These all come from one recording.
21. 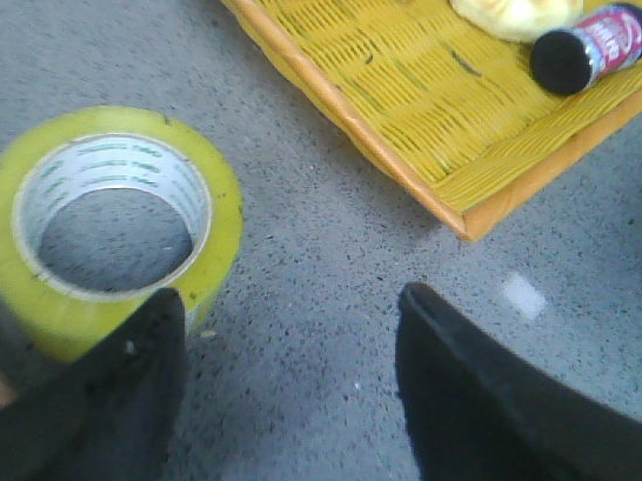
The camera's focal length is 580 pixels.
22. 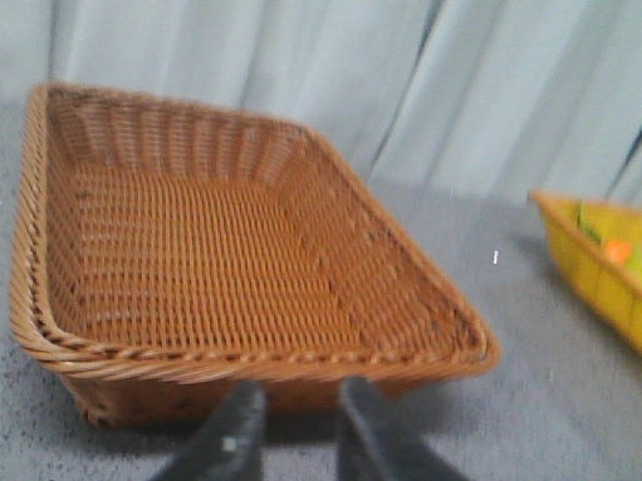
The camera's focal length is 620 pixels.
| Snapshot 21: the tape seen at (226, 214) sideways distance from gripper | Left: 3 cm. |
